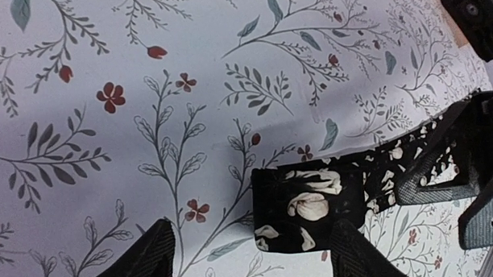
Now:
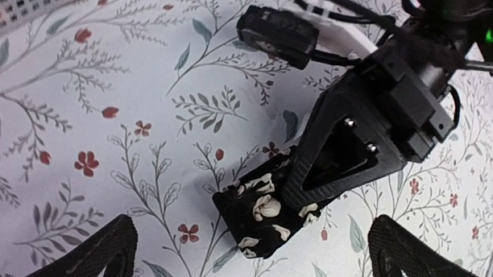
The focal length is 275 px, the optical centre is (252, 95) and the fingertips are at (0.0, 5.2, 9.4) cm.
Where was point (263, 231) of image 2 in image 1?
[288, 228]
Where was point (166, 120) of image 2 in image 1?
[213, 83]
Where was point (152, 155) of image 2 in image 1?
[187, 114]
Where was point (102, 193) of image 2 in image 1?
[118, 136]
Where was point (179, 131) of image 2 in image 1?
[223, 100]
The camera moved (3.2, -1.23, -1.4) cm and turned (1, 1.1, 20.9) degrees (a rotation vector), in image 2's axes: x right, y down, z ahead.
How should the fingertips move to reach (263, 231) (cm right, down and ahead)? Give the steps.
In image 1: (288, 228)
Lens distortion: too large to triangulate
Depth by eye ≈ 14.1 cm
Right of the camera ≈ 0.6 cm
Down from the camera ≈ 7.7 cm
From the fingertips = (right, down, depth) − fingertips = (0.6, 7.7, 14.1) − (0.0, 5.2, 9.4) = (0.6, 2.5, 4.7) cm
Between the fingers? no
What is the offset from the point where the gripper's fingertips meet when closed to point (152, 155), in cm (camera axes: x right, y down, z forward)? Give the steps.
In image 1: (187, 114)
Lens distortion: too large to triangulate
Depth by eye ≈ 17.0 cm
Right of the camera ≈ -6.5 cm
Down from the camera ≈ 3.9 cm
From the fingertips = (right, down, depth) − fingertips = (-6.5, 3.9, 17.0) − (0.0, 5.2, 9.4) = (-6.5, -1.3, 7.6) cm
Between the fingers? no
